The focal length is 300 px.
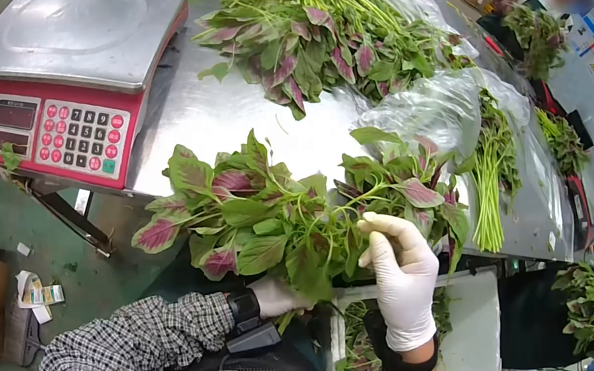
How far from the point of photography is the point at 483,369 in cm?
72.7

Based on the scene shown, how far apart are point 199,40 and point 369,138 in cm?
32.3

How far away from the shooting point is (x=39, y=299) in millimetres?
780

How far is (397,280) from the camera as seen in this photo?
245 mm

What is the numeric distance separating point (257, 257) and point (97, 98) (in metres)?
0.25

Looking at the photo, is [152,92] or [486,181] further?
[486,181]

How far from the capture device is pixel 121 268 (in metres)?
0.98

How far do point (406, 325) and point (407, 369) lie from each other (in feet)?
0.23

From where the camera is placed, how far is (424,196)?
1.028ft

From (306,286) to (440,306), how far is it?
34.97 inches

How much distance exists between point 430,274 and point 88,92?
39.5 cm

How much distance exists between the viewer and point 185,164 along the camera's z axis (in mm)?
310

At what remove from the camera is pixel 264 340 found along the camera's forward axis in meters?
0.34

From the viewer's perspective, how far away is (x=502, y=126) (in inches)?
22.73

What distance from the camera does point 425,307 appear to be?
24.4cm

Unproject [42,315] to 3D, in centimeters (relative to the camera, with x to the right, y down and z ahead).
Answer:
(-98.2, 51.1, 76.3)

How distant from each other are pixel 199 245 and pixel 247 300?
9.2 centimetres

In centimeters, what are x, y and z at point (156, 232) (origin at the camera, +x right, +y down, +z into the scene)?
(-16.3, 5.4, 31.7)

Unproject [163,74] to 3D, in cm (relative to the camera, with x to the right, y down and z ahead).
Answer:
(-20.1, -17.4, 40.5)
